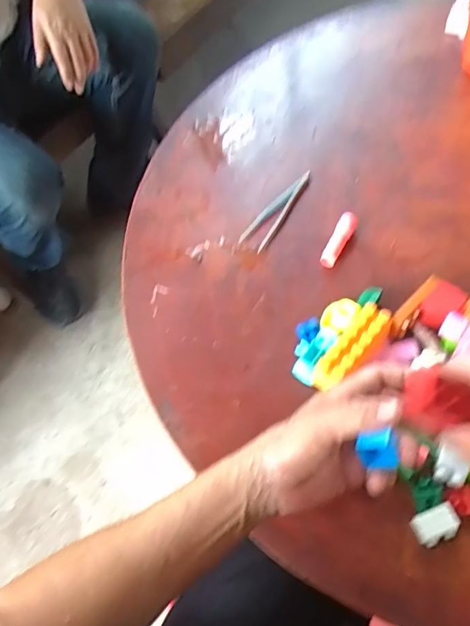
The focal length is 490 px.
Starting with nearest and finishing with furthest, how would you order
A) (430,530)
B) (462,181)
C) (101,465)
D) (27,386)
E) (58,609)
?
(58,609)
(430,530)
(462,181)
(101,465)
(27,386)

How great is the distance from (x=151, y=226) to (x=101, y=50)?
518 millimetres

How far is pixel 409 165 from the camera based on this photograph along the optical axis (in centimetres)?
57.6

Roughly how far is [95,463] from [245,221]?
0.707 meters

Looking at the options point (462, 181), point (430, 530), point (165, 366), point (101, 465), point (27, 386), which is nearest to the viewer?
point (430, 530)

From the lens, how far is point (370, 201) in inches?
21.82

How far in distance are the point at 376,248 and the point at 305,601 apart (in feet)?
1.141

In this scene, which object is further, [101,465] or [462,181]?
[101,465]

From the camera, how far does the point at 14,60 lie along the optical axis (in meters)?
1.014

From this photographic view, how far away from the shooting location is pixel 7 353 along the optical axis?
3.977 feet

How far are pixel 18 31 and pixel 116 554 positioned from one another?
1.092m

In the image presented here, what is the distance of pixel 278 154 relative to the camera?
61.7 centimetres

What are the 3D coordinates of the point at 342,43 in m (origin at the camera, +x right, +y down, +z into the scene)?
(0.159, -0.398, 0.717)

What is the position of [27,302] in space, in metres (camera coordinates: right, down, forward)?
(-0.521, -0.027, 1.217)

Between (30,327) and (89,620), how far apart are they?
99.1 cm

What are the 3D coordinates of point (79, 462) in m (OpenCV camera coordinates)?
(-0.336, 0.323, 1.047)

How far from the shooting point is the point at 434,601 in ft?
1.210

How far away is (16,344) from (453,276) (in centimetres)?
105.2

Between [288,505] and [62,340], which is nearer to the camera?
[288,505]

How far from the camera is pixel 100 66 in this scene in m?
0.917

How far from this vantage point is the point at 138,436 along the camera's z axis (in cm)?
107.6

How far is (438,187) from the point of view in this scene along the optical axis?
55.7cm
